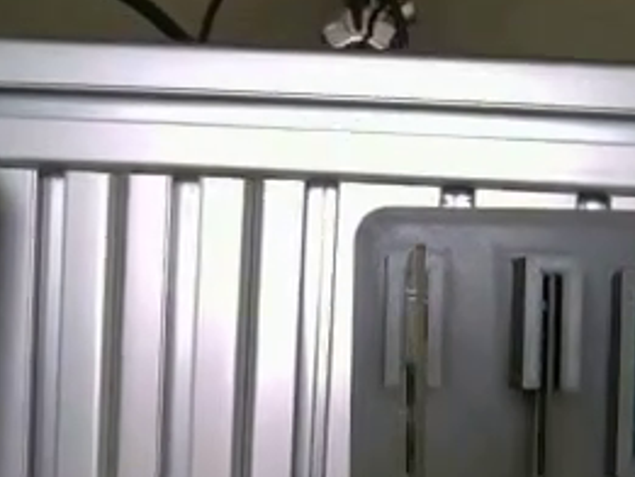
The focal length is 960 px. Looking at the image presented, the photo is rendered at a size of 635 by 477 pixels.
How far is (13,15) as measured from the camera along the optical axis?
3.787ft

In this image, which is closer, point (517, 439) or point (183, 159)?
point (517, 439)

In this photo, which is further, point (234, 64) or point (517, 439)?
point (234, 64)

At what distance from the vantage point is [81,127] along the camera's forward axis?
0.290 metres

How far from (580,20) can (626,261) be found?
934mm

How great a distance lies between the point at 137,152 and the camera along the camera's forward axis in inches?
11.36

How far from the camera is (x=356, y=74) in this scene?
11.32 inches

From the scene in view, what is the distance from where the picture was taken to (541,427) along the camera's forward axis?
10.37 inches

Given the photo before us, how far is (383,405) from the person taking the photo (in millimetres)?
272

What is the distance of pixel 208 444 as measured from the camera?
0.919 ft

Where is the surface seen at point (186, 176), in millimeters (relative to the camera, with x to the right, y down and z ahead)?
(-39, -18, 290)

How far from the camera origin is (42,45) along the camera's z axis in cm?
29.3

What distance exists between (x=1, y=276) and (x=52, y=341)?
25mm

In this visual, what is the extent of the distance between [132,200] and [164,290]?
28mm

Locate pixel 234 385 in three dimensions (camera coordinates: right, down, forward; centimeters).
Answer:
(-2.4, 4.4, 28.1)

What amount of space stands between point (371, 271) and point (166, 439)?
79 mm

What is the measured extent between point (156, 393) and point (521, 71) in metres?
0.142

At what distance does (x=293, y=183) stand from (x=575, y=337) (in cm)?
9.4

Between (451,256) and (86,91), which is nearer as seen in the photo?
(451,256)

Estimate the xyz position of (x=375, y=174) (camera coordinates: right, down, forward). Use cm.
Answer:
(1.7, -1.8, 28.4)

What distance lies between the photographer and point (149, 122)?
290mm
